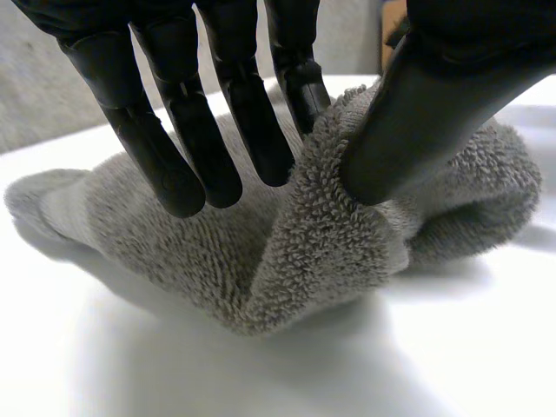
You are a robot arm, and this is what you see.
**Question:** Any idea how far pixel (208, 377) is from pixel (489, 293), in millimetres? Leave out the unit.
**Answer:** 189

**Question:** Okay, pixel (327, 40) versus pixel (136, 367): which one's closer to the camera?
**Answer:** pixel (136, 367)

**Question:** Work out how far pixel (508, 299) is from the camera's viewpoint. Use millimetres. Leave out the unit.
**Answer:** 221

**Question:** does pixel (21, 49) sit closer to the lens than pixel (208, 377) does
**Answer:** No

